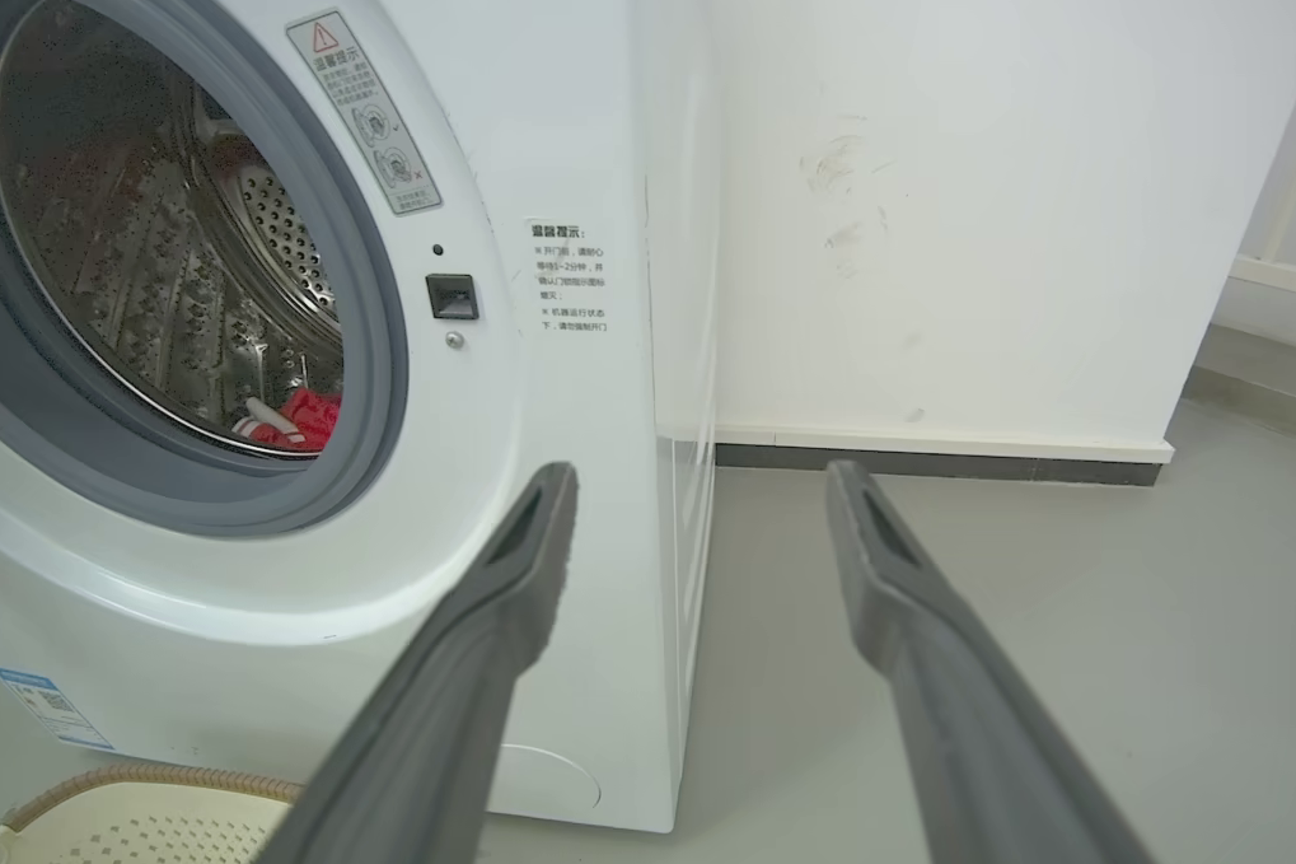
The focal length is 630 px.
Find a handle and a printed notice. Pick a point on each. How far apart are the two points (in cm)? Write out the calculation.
Handle: pixel (1035, 848), depth ~ 5.7 cm
Printed notice: pixel (572, 265), depth ~ 27.5 cm
Offset in the image plane ~ 14.3 cm
Depth offset = 27.5 - 5.7 = 21.8 cm
Total distance = sqrt(offset in the image plane**2 + depth offset**2) = sqrt(14.3**2 + 21.8**2) = 26.1 cm
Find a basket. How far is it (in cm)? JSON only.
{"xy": [143, 835], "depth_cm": 46.3}
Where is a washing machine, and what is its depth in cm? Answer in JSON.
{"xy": [386, 144], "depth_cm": 27.6}
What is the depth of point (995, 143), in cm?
76.5
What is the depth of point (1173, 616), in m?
0.759
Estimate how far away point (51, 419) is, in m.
0.412
